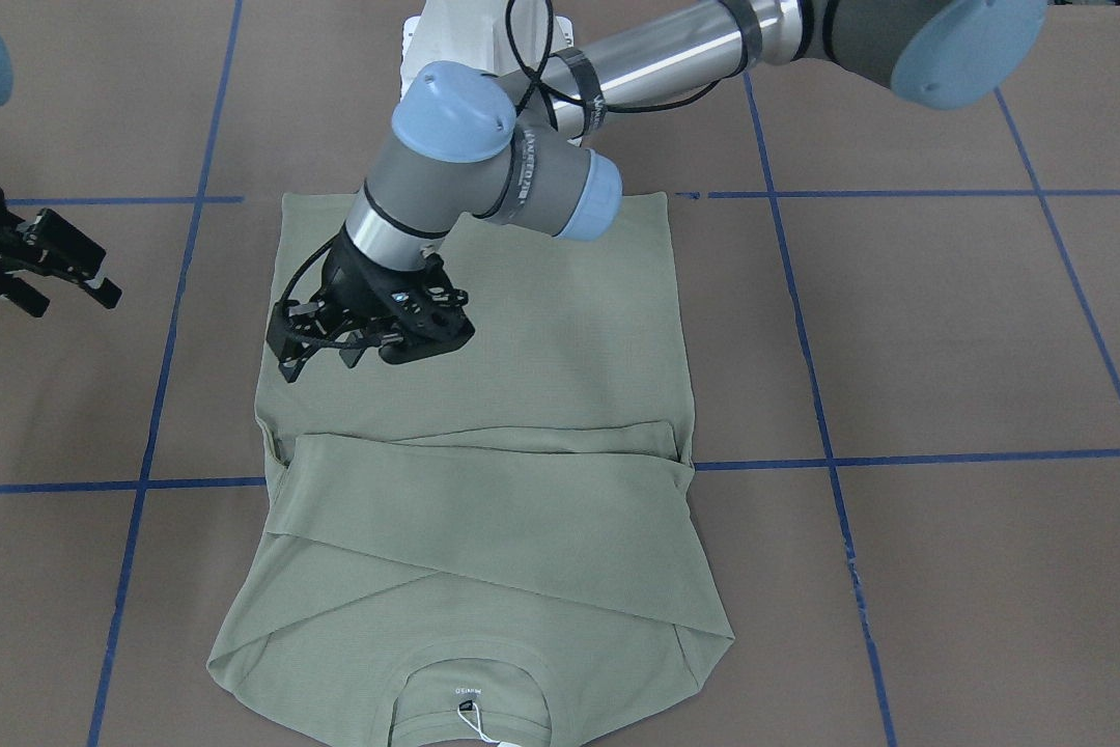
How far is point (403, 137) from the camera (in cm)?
49.7
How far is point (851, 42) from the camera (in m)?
0.67
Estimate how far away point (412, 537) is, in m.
0.79
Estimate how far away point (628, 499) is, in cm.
80.9
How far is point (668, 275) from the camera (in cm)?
95.6
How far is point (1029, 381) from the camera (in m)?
0.92
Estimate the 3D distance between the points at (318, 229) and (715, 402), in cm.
56.6
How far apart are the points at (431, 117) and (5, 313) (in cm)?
72.7
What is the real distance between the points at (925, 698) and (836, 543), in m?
0.17
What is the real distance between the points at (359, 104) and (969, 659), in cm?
106.1
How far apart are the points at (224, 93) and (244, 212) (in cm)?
22.8
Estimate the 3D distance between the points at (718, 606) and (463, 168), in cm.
53.6
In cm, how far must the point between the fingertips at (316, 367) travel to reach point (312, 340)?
7.4
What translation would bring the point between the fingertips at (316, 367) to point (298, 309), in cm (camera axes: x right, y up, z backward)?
1.8, 4.7, 10.5
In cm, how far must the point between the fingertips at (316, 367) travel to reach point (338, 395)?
16.7
